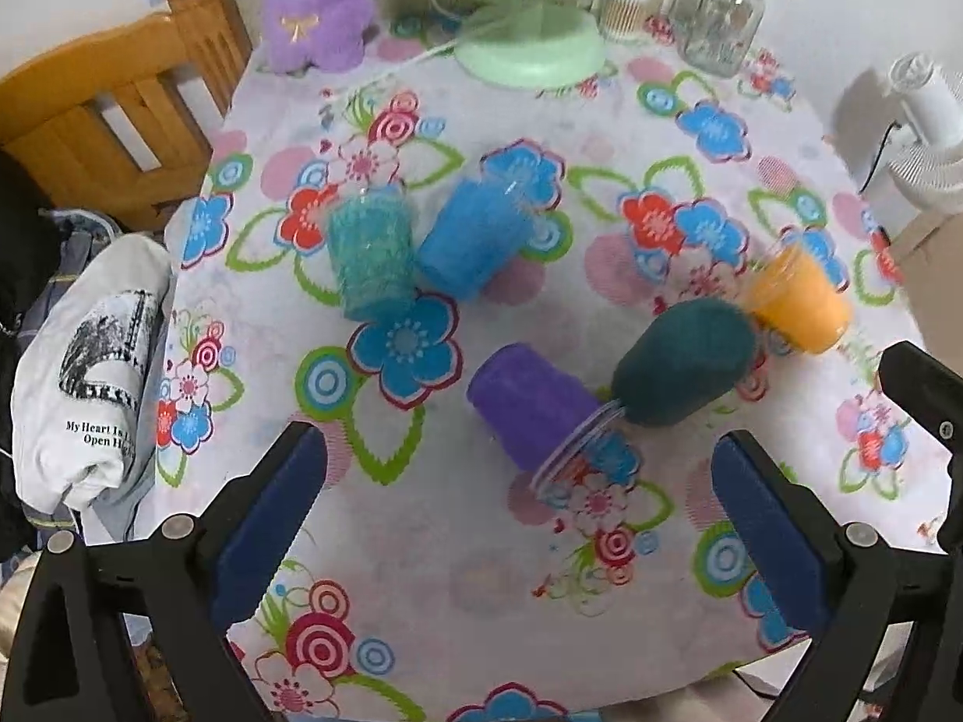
If the arms must not cross, with one working from the image's left and the other from its right, which object goes to the right arm, the orange cup located at (790, 294) or the glittery teal cup located at (370, 227)? the orange cup
If the image is cropped to the columns between its right edge and the glittery teal cup located at (370, 227)'s center, is the orange cup located at (790, 294)'s center inside the crop? yes
